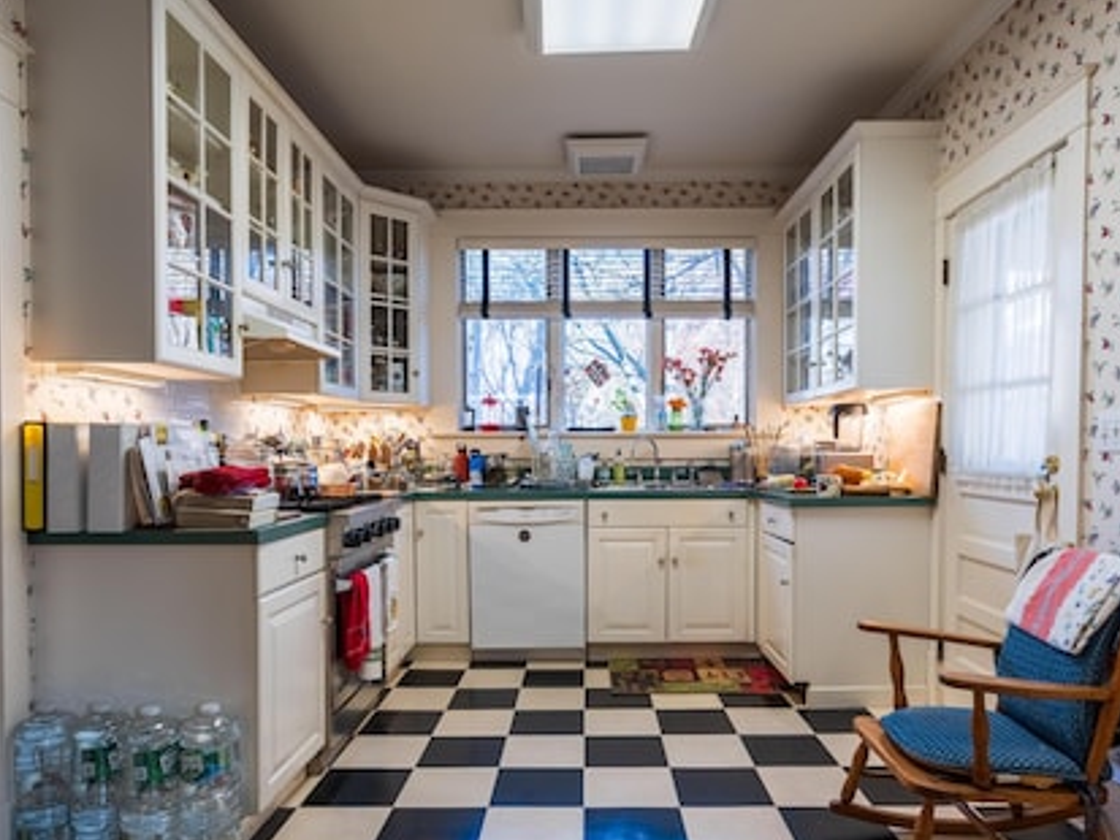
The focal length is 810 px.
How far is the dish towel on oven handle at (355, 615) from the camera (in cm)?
285.5
